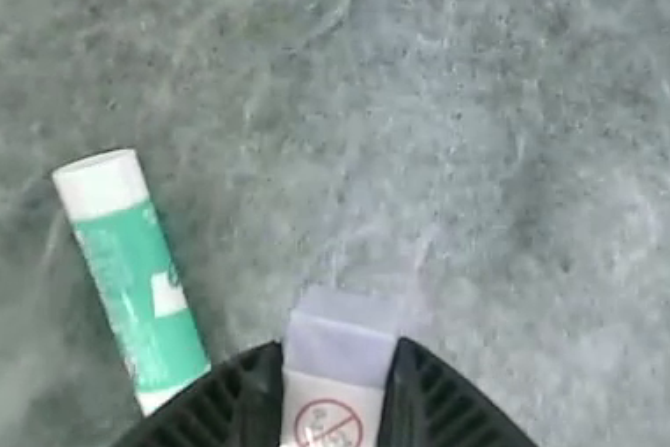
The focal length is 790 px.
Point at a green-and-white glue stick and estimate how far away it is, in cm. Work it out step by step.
Position in the image: (102, 189)
Edges: (99, 292), (175, 264)
Size in pixels = sqrt((175 - 99)^2 + (292 - 264)^2) = 81 px
True size ≈ 2.0 cm
Distance = focal length * true size / size in pixels = 790 * 2.0 / 81 = 19.5 cm
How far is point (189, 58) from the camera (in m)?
0.19
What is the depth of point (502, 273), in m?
0.21
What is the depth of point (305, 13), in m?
0.19
